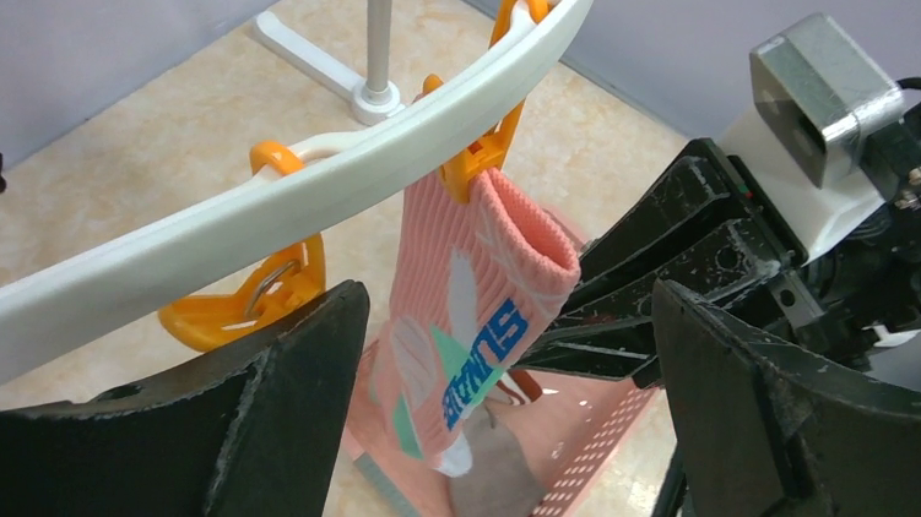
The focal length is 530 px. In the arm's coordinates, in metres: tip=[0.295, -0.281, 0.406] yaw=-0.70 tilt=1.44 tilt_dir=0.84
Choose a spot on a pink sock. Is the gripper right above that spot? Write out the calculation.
Pink sock: at (445, 336)
Going straight down, the gripper lands at: (414, 474)
Gap right in the image ≈ -0.011 m (as if seen from straight overhead; perspective puts the point's pixel right of the landing spot)
Gap up in the image ≈ 0.008 m
Image right, in the arm's axes = (cos(yaw), sin(yaw)) = (cos(-0.70), sin(-0.70)) = (0.765, -0.644)
Image up, in the arm's axes = (-sin(yaw), cos(yaw)) = (0.644, 0.765)
Move = gap right · image right + gap up · image up = -0.011 · (0.765, -0.644) + 0.008 · (0.644, 0.765) = (-0.003, 0.013) m
New position = tip + move = (0.295, -0.281) + (-0.003, 0.013) = (0.292, -0.268) m
Distance to move = √((-0.003)² + 0.013²) = 0.013 m
Lined up (within 0.02 m)? 0.013 < 0.02, so yes
